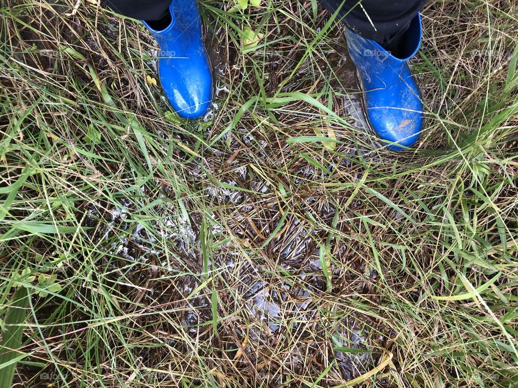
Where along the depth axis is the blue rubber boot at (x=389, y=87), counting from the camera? 64.0 cm
